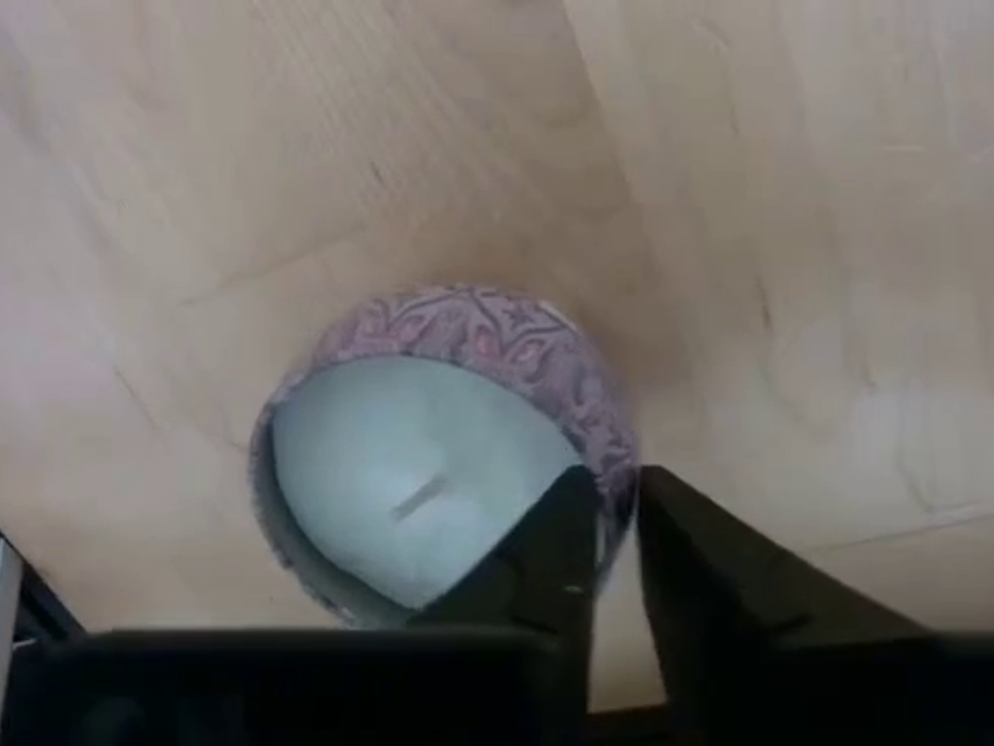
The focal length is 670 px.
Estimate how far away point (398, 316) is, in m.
0.103
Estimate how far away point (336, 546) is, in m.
0.120
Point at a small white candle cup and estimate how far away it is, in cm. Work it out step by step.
Position in the image: (448, 400)
Opposite edges: (254, 493), (623, 406)
Size in the image = √((623 - 254)² + (493 - 406)²) = 379 px
Actual size ≈ 6.2 cm
Distance from the camera = focal length × actual size / size in the image = 670 × 6.2 / 379 = 11.0 cm
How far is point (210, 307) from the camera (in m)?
0.141
